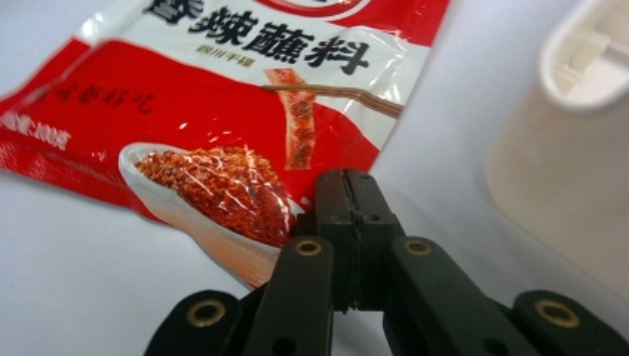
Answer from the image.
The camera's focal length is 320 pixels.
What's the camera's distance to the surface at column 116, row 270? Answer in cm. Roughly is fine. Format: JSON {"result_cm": 11}
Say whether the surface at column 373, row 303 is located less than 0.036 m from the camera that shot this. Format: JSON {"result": false}
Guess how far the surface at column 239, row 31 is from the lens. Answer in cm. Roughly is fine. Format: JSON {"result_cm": 15}
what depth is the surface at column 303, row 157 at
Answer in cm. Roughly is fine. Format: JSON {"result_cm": 10}
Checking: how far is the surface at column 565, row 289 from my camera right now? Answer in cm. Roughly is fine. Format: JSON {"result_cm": 11}
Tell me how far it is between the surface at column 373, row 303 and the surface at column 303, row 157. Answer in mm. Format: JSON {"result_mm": 47}
